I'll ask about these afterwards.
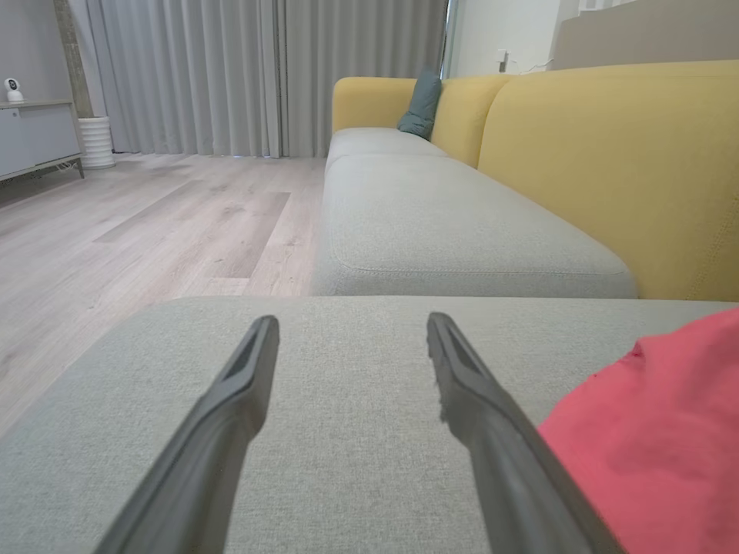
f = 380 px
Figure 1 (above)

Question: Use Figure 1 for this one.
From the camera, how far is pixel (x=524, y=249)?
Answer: 67.5cm

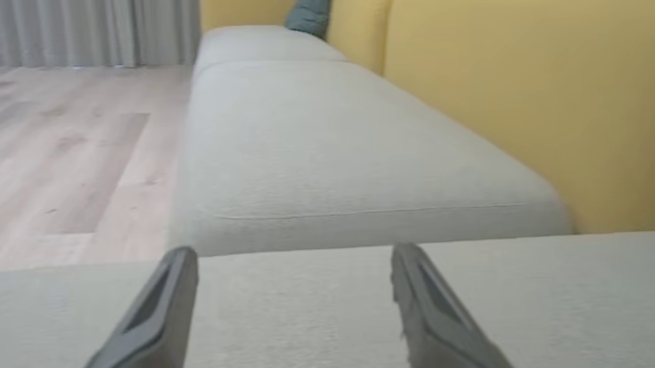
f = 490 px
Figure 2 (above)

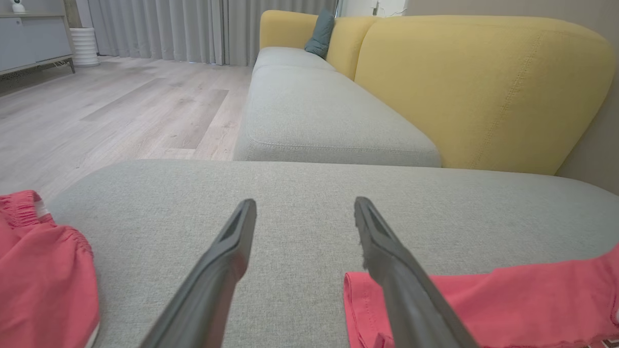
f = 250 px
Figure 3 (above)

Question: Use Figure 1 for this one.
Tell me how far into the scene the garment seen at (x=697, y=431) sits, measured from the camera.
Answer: 18.0cm

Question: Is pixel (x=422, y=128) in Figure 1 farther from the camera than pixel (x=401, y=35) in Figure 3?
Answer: yes

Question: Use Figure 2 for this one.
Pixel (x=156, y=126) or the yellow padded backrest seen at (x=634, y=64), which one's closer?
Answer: the yellow padded backrest seen at (x=634, y=64)

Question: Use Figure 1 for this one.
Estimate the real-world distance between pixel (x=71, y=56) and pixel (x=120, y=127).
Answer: 89.5cm

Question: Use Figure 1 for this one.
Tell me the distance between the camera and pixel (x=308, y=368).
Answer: 31.6cm

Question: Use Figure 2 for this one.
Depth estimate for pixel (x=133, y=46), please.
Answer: 348.9cm

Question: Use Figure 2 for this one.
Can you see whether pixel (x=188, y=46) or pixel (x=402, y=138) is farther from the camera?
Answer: pixel (x=188, y=46)

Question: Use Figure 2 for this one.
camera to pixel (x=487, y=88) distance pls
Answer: 102.3cm

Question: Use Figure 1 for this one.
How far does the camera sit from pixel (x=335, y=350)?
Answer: 34.1cm

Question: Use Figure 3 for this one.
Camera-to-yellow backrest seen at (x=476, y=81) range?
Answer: 64.6cm

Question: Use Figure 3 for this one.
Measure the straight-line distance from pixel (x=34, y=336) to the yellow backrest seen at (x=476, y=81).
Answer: 85.9cm

